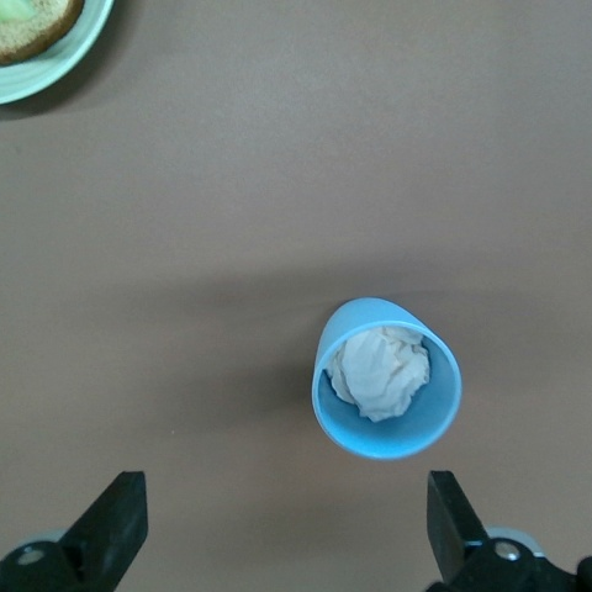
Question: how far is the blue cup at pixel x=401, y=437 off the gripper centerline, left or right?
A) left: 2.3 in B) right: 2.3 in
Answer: B)

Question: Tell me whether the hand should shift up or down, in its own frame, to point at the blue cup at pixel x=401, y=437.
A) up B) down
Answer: B)

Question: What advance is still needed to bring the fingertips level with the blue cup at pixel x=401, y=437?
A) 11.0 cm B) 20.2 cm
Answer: A)

